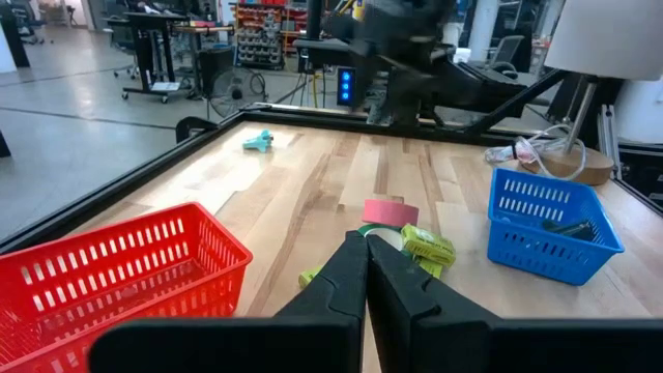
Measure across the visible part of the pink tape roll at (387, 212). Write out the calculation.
True size ≈ 5.7 cm
Edge pixels: (363, 209), (417, 217)
Size in pixels = √((417 − 363)² + (217 − 209)²) = 55 px
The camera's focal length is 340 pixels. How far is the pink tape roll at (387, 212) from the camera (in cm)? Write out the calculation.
Depth = focal length × true size / size in pixels = 340 × 5.7 / 55 = 35.2 cm
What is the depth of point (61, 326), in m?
0.27
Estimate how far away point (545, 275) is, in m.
0.35
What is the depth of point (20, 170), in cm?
208.2
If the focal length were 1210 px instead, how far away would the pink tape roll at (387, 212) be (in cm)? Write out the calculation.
Depth = focal length × true size / size in pixels = 1210 × 5.7 / 55 = 125.4 cm
